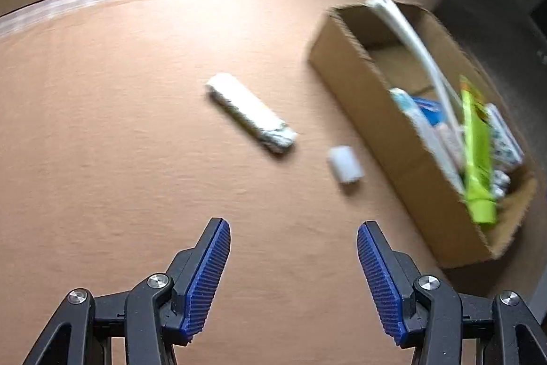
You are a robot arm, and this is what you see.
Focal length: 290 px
Q1. If the small white cap at column 344, row 164 slid into the patterned lighter, which way would the patterned lighter get knocked from the camera's view, left or right?
A1. Left

Q2. If the patterned lighter is tapped gently on its left side as the camera sees it, so it shifts a bit, are the small white cap at column 344, row 164 and the patterned lighter closer together or further apart afterwards?
A2. Closer together

